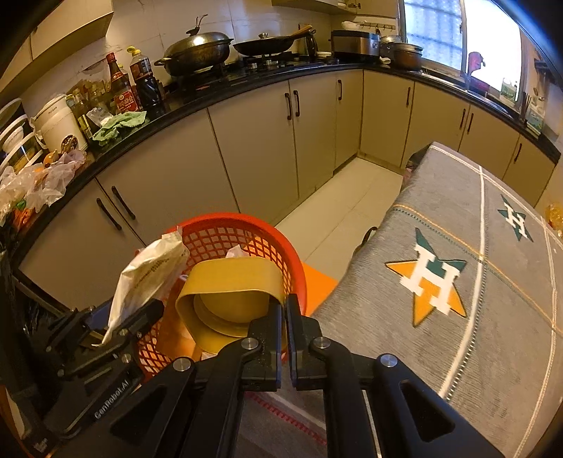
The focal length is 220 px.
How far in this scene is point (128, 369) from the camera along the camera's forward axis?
0.085 m

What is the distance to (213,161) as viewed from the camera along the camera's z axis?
68.2 centimetres

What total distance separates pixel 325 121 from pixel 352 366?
1.210 m

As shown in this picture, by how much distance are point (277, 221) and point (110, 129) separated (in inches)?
36.64

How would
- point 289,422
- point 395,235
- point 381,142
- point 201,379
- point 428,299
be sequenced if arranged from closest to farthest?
point 201,379 → point 289,422 → point 428,299 → point 395,235 → point 381,142

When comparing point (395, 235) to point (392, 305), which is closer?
point (392, 305)

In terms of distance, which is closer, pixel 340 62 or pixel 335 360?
pixel 335 360

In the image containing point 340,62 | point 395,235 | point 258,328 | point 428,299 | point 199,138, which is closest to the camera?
point 258,328

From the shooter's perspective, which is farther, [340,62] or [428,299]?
[340,62]

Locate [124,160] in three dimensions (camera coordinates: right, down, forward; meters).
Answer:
(-0.416, -0.223, 0.443)

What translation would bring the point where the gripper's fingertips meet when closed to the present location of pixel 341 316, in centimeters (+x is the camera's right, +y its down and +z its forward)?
(5.0, 2.2, 3.2)

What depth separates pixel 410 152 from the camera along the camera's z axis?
118.5 centimetres

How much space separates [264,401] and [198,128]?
0.686m

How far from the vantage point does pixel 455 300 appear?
0.494ft

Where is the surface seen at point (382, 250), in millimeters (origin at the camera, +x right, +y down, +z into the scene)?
(103, 7, 194)

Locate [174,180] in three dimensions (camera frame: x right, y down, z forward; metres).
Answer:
(-0.326, -0.196, 0.603)

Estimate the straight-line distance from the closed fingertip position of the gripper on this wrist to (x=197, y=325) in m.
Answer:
0.058

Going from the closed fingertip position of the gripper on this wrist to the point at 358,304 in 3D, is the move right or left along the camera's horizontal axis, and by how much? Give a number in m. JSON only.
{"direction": "right", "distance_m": 0.066}

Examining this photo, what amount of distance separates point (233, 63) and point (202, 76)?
38.8 centimetres

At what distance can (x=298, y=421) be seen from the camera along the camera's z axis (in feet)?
0.379

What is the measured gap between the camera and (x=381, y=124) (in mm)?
1205

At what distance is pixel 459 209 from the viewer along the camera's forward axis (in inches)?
8.61

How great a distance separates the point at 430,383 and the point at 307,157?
44.05 inches

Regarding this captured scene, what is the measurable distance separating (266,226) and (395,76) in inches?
55.31

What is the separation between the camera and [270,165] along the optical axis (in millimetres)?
905

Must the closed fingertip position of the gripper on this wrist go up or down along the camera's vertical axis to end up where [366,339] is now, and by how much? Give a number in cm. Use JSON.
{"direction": "down", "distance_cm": 3.9}

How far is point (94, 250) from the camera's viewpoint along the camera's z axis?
48.0cm
